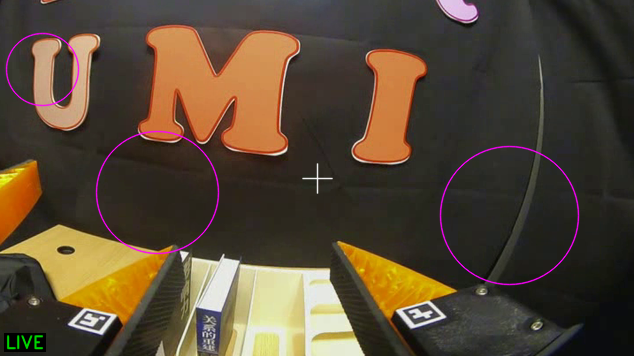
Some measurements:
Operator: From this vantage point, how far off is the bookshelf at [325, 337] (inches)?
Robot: 13.1in
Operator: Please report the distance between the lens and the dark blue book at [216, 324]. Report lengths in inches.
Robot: 9.8in
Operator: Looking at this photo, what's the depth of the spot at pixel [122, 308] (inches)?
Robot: 3.1in
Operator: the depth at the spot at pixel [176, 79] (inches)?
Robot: 20.2in
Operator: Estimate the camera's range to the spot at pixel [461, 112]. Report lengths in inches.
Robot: 23.9in
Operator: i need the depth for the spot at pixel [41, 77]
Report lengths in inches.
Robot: 17.8in
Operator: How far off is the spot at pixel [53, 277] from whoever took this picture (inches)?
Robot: 15.8in
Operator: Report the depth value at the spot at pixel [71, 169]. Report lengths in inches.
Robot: 22.1in
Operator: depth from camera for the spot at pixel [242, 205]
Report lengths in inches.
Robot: 25.5in
